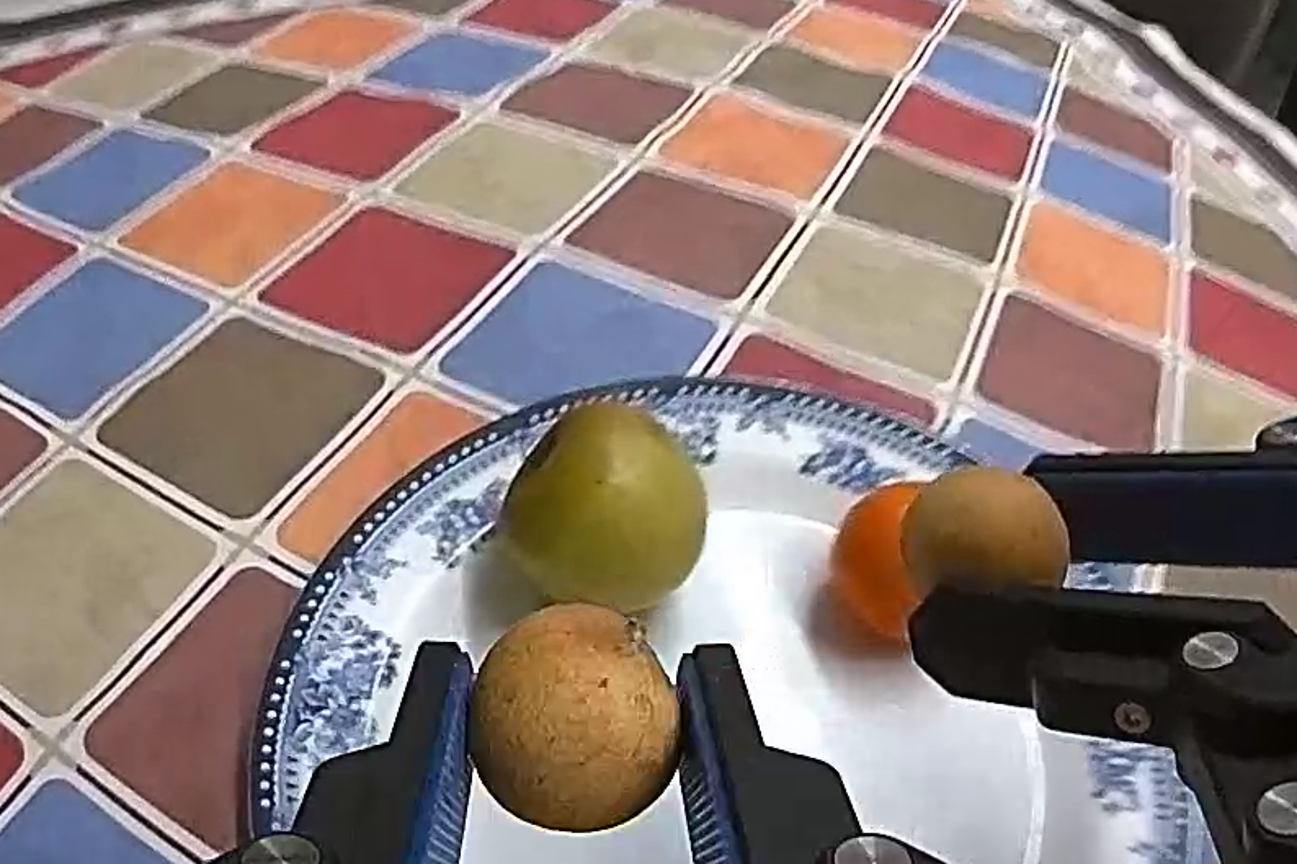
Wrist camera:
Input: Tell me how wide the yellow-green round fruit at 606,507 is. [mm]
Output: 45 mm, roughly.
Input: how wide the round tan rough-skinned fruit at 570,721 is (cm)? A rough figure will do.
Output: About 2 cm, judging by the image.
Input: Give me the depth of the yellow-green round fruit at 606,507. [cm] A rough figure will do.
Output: Maybe 22 cm.
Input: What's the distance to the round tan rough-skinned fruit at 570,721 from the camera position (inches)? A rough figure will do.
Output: The depth is 4 in.
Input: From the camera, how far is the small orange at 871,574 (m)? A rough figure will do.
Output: It's roughly 0.23 m from the lens.
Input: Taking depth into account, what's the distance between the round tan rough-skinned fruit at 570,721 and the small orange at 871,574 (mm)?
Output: 147 mm or so.
